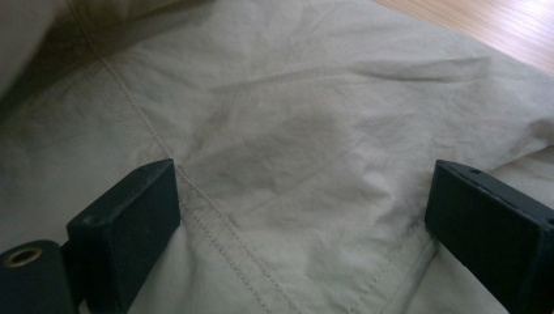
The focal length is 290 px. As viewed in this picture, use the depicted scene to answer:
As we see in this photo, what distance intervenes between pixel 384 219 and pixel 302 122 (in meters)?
0.045

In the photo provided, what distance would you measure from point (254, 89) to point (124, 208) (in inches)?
3.07

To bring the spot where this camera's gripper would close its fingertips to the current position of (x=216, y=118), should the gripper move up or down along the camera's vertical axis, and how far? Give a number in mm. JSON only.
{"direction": "up", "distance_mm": 22}

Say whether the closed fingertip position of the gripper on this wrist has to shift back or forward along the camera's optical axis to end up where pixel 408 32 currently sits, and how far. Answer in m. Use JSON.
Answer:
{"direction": "forward", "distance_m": 0.029}

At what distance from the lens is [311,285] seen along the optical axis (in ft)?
0.270

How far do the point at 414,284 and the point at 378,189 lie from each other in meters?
0.030

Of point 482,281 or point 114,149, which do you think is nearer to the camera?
point 482,281

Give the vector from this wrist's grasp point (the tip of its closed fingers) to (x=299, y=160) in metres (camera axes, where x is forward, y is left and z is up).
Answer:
(-0.011, 0.001, 0.005)

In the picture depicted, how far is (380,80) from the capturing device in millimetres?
123

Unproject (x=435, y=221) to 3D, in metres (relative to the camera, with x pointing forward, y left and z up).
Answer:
(0.085, -0.048, -0.019)

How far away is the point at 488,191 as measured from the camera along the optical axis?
6.7 cm

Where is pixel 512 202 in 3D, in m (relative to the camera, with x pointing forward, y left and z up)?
(0.063, -0.052, -0.010)

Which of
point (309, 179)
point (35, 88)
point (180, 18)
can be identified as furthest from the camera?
point (180, 18)

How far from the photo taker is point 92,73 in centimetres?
13.6

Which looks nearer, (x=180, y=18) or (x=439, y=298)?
(x=439, y=298)

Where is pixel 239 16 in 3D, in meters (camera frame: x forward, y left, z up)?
(0.152, 0.020, 0.075)

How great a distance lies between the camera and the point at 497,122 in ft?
0.342

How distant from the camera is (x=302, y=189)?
3.84 inches

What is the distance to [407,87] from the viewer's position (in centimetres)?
12.0

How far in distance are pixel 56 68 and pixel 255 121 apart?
0.356 ft

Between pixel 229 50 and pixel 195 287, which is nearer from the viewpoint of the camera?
pixel 195 287

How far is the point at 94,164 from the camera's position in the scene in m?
0.103

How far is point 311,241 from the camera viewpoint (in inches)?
3.52

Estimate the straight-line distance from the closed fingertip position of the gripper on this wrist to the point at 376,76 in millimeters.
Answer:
55

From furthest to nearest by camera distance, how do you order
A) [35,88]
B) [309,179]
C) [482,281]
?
[35,88], [309,179], [482,281]

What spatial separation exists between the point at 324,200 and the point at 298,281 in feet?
0.088

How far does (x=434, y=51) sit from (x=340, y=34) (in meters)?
0.045
